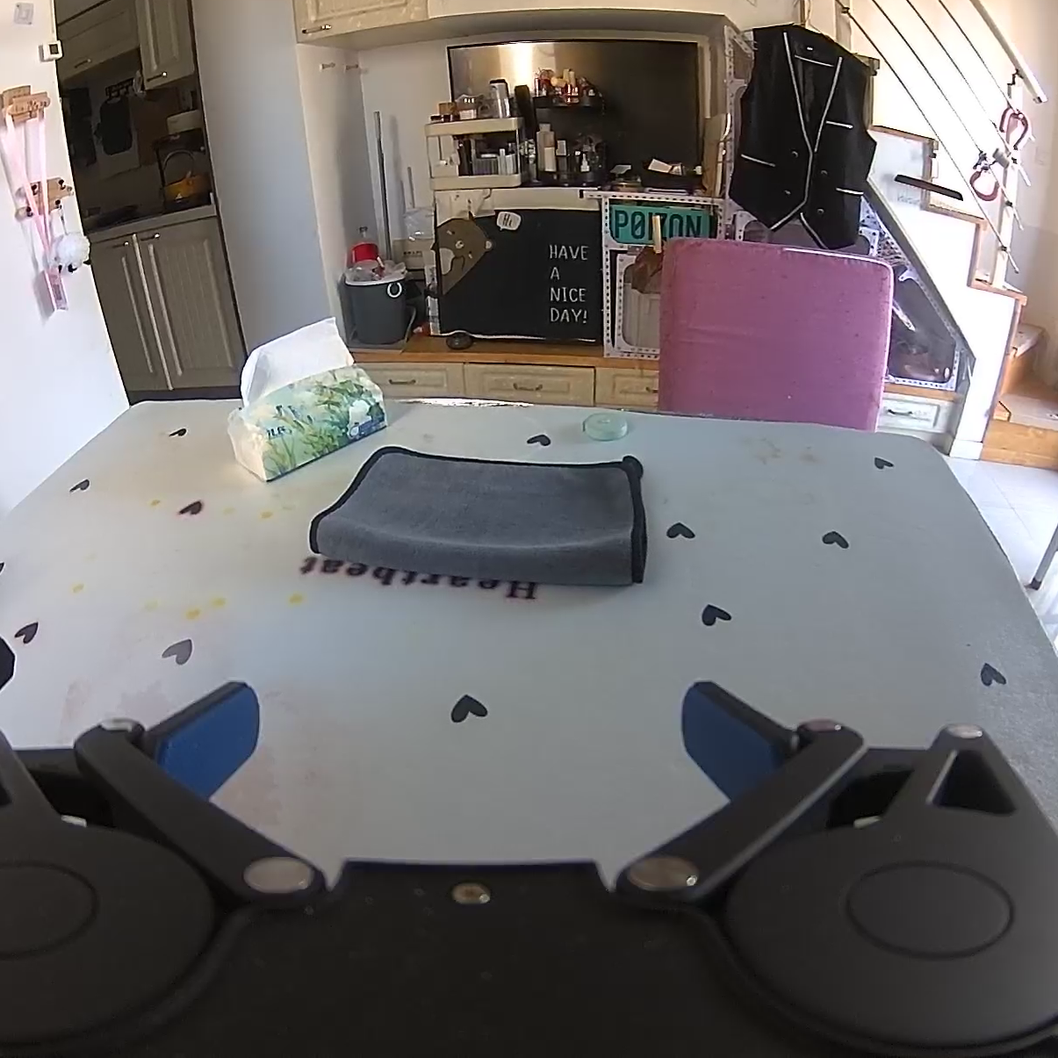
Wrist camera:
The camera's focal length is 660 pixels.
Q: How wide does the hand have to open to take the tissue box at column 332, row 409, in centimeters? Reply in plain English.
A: From the image, the width of the tissue box at column 332, row 409 is estimated at 9.4 cm.
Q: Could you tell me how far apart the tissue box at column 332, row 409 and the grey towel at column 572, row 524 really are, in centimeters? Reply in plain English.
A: The real-world distance between the tissue box at column 332, row 409 and the grey towel at column 572, row 524 is approximately 32.8 cm.
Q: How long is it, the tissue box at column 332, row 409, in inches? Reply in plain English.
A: In real life, the tissue box at column 332, row 409 is about 7.6 in long.
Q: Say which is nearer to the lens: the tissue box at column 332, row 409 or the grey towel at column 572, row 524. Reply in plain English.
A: Measured from the camera, the closer of the tissue box at column 332, row 409 and the grey towel at column 572, row 524 is the grey towel.
